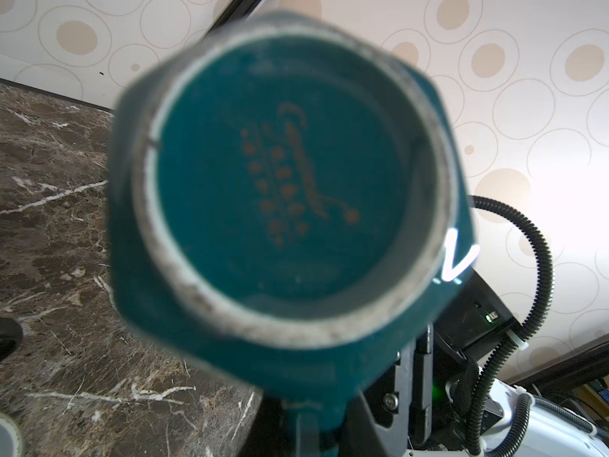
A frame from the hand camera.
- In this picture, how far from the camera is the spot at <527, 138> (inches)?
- 19.3 inches
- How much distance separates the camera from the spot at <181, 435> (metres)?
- 0.081 metres
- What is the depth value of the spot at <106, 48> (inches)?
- 19.3 inches
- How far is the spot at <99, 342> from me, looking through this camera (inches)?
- 12.0 inches
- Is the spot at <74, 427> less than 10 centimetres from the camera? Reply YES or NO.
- NO
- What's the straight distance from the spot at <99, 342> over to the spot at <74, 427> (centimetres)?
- 7.9 centimetres
